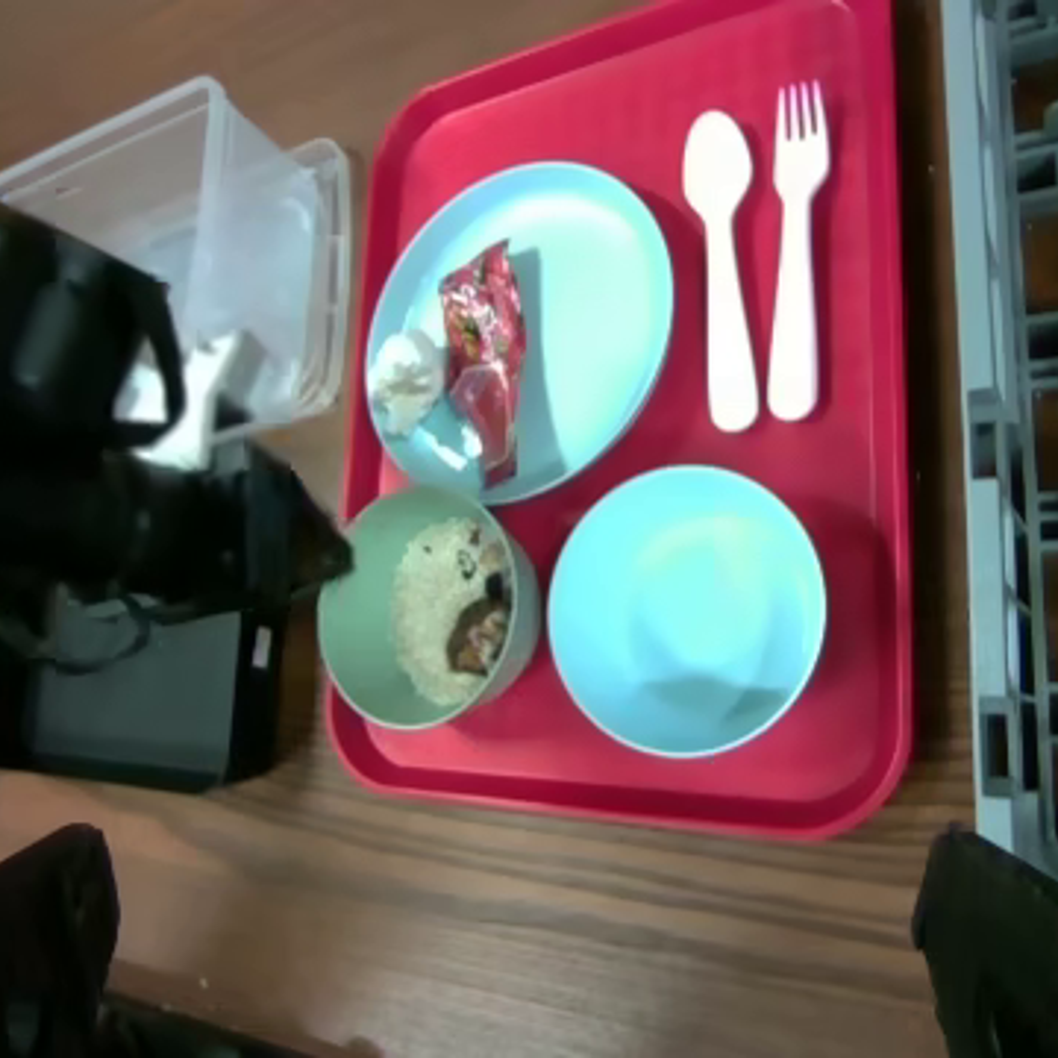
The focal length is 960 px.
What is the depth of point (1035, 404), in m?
0.374
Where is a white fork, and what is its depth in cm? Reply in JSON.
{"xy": [797, 113], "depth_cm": 44.2}
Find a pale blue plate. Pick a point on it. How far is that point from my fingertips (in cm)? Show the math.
Where the fingertips would meet: pixel (514, 877), depth ≈ 9.5 cm
Pale blue plate: pixel (686, 615), depth ≈ 43.3 cm
Forward = object depth - fingertip depth = 43.3 - 9.5 = 33.8 cm
Right of the fingertips ≈ 7.7 cm
Down from the fingertips ≈ 0.5 cm
Distance = sqrt(forward^2 + right^2 + down^2) = sqrt(33.8^2 + 7.7^2 + 0.5^2) = 34.7 cm
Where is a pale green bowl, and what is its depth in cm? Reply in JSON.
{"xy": [371, 680], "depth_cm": 50.0}
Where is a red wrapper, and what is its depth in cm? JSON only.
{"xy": [483, 318], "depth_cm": 51.3}
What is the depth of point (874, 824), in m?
0.381
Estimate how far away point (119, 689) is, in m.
0.630
